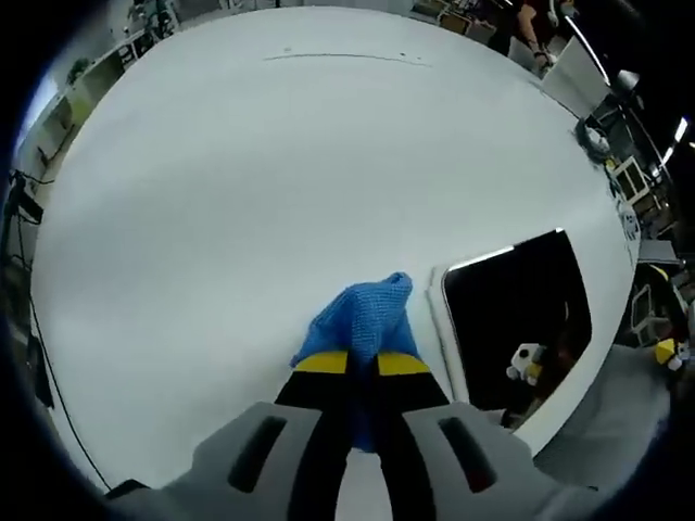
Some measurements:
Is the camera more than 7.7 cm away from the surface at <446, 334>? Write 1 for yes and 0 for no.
1
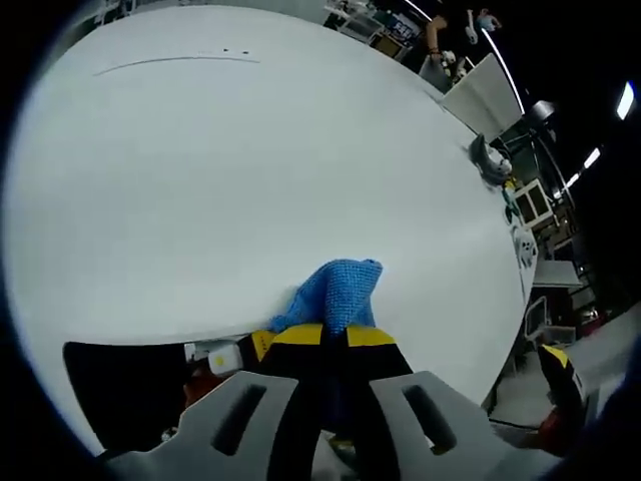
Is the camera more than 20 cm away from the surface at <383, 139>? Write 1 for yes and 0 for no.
1
